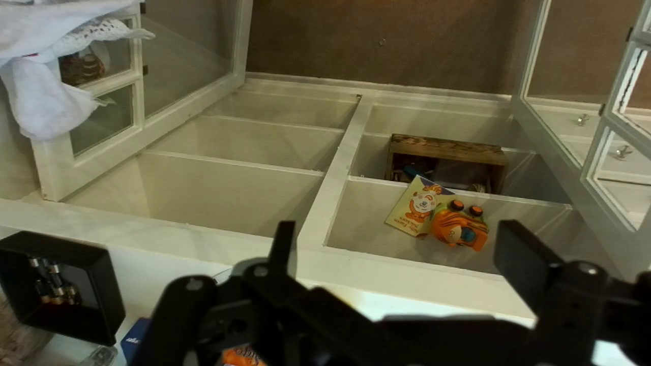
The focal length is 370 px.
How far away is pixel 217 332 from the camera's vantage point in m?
0.112

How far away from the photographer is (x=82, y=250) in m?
0.522

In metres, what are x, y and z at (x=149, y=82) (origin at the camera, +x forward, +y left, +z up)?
(0.862, 0.413, 0.240)

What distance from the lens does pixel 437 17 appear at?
1.318 m

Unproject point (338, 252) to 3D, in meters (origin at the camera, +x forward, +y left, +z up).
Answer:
(0.541, -0.015, -0.097)

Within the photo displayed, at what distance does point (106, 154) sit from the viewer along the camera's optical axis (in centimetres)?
73.5

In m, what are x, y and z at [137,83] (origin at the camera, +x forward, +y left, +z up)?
(0.781, 0.399, 0.214)

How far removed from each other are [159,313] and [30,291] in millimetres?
639

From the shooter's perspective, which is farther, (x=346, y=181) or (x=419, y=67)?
(x=419, y=67)

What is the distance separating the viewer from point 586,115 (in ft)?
3.637

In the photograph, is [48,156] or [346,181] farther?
[346,181]

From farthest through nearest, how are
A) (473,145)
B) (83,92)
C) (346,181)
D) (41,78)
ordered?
(473,145), (346,181), (83,92), (41,78)

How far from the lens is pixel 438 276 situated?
0.494 meters

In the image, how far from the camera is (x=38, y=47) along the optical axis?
49.3 cm

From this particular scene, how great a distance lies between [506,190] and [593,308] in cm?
110.3

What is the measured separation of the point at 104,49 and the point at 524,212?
88.0 cm

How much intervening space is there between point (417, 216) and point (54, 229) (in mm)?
660

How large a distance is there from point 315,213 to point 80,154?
1.472 ft

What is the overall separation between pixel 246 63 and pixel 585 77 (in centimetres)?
118.2

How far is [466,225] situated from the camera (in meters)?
0.768

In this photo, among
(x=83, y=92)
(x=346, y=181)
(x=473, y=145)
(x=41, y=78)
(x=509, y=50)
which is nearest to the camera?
(x=41, y=78)

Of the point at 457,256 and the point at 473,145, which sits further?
the point at 473,145

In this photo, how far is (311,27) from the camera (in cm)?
143.0
